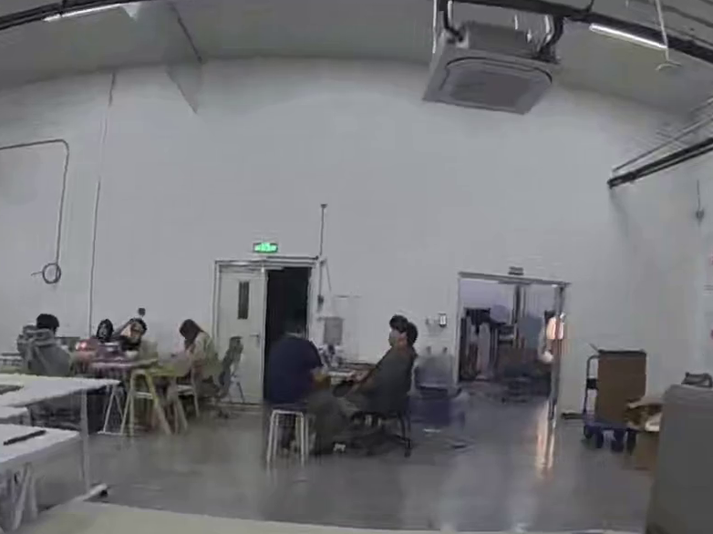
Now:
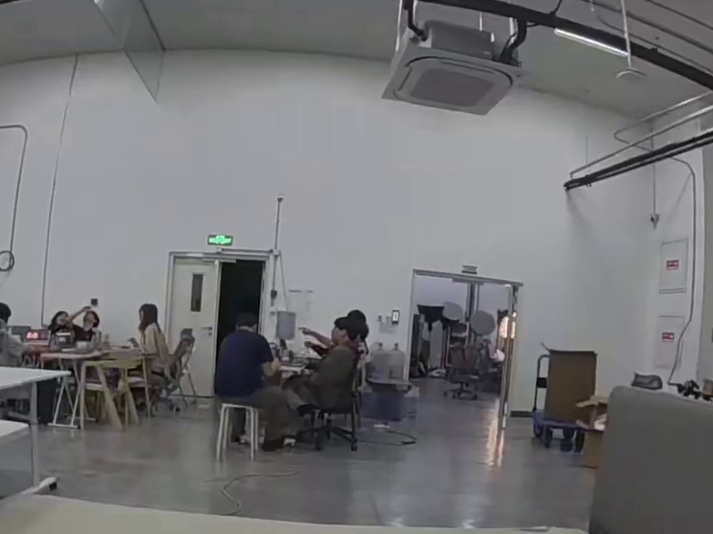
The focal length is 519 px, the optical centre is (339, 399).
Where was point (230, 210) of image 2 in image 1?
[274, 217]
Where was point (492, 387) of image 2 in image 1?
[541, 389]
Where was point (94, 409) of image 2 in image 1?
[144, 417]
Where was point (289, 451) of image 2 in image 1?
[340, 457]
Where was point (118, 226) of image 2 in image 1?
[163, 236]
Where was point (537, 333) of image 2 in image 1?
[585, 334]
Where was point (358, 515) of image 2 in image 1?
[410, 520]
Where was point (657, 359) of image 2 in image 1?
[707, 357]
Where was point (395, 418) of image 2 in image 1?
[445, 422]
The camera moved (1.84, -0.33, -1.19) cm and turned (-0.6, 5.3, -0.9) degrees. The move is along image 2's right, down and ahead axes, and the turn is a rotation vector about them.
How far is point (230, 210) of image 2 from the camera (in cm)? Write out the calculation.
Match in image 1: (274, 217)
Lens distortion: too large to triangulate
Depth ≈ 692.5 cm
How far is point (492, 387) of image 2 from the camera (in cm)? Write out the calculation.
Match in image 1: (541, 389)
Lens distortion: too large to triangulate
Depth ≈ 813.8 cm
